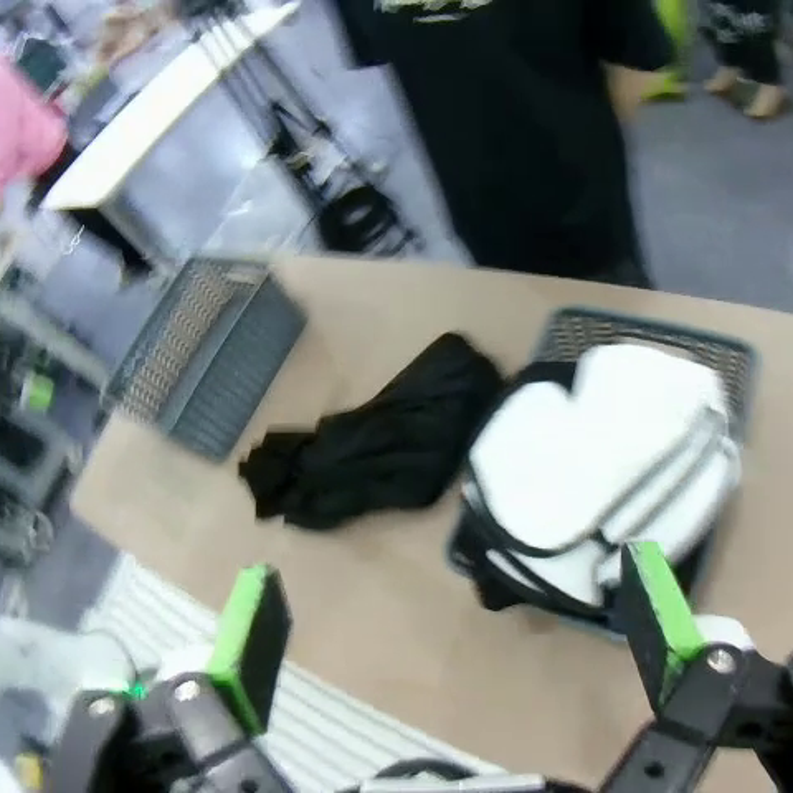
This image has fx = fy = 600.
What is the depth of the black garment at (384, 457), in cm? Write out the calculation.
Real span: about 14.1 cm
Edge pixels: (357, 408), (413, 508)
Span in pixels = sqrt((413 - 357)^2 + (508 - 408)^2) = 115 px
Distance = focal length * real span / span in pixels = 600 * 14.1 / 115 = 73.6 cm
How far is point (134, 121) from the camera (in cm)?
175.3
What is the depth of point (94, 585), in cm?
189.0
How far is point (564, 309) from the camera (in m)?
0.624
